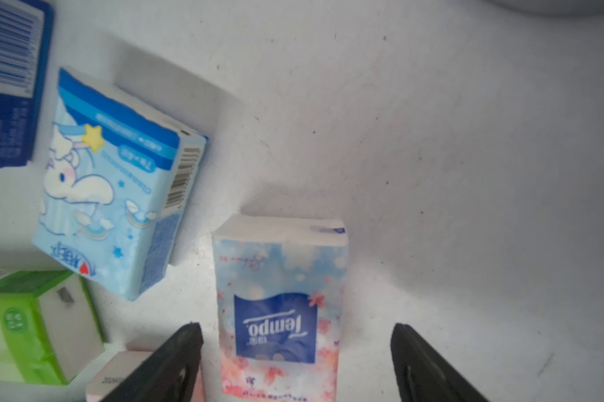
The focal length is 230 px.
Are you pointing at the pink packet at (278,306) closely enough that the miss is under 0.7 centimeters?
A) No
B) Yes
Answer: A
